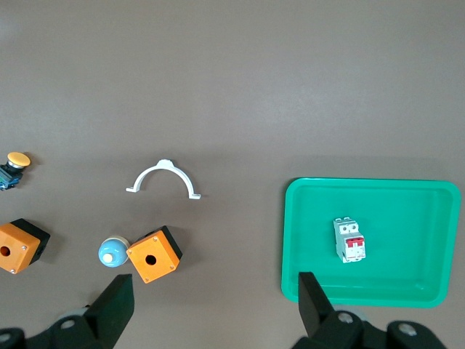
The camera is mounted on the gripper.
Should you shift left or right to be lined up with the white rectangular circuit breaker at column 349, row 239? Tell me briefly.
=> right
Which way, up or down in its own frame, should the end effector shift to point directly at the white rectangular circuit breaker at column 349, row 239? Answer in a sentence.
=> It's down in the gripper's frame.
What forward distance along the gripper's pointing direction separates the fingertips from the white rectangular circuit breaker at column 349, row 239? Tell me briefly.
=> Around 34.3 cm to go.
